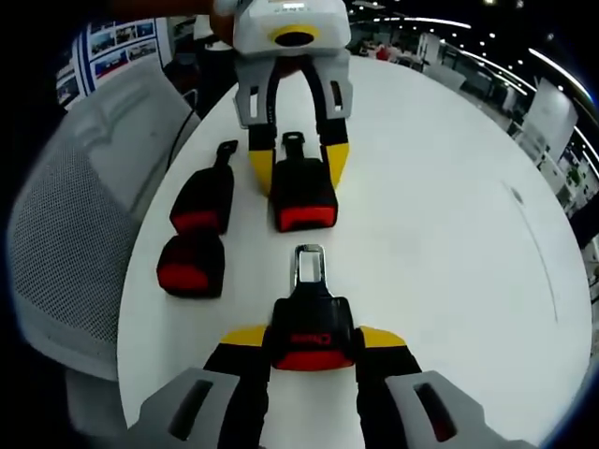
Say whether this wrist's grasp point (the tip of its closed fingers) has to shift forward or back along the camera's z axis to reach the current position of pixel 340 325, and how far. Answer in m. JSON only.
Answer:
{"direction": "back", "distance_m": 0.020}

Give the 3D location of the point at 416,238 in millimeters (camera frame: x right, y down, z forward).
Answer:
(107, 6, 171)

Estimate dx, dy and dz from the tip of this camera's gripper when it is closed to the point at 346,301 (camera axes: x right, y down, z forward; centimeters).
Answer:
(2.2, -1.8, -0.5)

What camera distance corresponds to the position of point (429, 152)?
0.843ft

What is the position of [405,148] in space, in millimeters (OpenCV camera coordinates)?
(153, -129, 257)

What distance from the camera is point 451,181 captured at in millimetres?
223

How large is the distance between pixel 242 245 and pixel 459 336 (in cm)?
21.0

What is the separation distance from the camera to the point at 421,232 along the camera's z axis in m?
0.17

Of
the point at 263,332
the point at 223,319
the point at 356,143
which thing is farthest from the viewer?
the point at 356,143

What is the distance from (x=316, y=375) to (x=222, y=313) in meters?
0.08

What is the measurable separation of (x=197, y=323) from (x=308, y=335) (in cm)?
9.0

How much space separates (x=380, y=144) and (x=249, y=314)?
10.67 inches

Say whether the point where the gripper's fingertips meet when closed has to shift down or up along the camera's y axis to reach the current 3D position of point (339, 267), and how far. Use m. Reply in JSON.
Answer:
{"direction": "up", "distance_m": 0.034}

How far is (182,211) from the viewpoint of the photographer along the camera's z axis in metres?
0.14

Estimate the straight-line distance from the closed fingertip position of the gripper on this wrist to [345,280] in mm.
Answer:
45

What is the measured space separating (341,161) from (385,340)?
150 mm

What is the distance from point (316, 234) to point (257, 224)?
0.05m

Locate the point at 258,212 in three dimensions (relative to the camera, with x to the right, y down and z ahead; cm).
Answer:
(-4.4, -1.9, 18.4)

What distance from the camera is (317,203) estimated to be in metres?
0.15

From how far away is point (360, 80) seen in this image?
0.48m

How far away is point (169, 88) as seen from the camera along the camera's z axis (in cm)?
22.7

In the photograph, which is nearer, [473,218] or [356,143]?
[473,218]

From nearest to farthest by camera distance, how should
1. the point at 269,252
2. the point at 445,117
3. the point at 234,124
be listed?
the point at 269,252 < the point at 234,124 < the point at 445,117

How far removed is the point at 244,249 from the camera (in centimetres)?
16.4

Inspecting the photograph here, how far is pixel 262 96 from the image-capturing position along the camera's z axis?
133 mm

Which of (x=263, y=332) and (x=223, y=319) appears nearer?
(x=263, y=332)

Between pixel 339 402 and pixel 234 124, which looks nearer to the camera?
pixel 339 402
